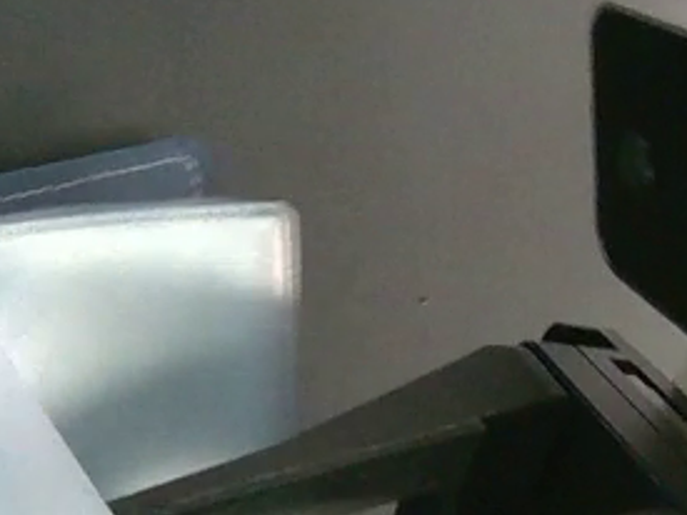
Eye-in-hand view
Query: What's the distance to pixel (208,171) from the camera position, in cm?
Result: About 18.2 centimeters
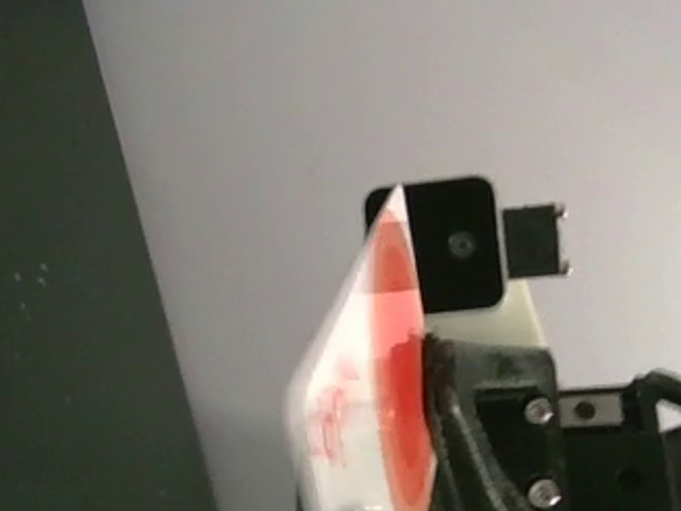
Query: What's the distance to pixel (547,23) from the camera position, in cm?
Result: About 82.2 centimeters
